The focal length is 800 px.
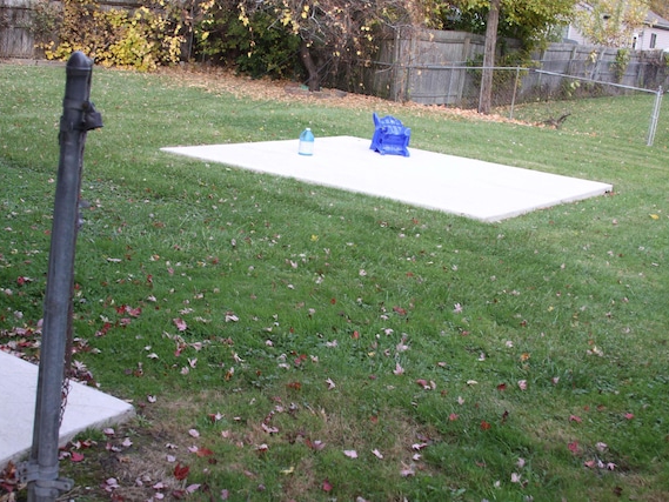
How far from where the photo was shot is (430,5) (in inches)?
751

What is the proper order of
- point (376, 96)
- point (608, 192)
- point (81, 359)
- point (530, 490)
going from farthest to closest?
1. point (376, 96)
2. point (608, 192)
3. point (81, 359)
4. point (530, 490)

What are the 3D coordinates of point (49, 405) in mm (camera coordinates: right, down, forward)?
(-802, 434, 2267)

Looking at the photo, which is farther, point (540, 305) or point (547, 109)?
point (547, 109)

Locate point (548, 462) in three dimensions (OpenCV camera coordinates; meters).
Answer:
(0.93, 0.92, 3.45)

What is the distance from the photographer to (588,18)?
22283 millimetres

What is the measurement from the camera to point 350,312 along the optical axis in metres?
4.97

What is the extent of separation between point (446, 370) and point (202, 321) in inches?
55.0

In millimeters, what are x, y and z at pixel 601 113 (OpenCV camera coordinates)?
(7827, -4035, 23319)

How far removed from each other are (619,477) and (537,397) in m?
0.76

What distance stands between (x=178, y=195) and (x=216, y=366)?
3666 mm

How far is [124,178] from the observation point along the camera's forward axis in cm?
787

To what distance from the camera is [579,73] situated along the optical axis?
1162 inches

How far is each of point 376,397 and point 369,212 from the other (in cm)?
369

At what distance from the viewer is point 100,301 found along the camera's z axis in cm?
471

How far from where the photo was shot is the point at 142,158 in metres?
8.93

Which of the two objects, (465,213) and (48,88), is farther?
(48,88)

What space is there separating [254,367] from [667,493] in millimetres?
2018

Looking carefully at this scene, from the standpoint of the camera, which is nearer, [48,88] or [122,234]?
[122,234]

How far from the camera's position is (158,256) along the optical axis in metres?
5.61

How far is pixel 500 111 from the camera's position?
21.3 meters

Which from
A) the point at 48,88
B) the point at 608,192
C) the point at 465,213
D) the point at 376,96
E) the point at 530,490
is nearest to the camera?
the point at 530,490

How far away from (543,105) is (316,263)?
19999 millimetres
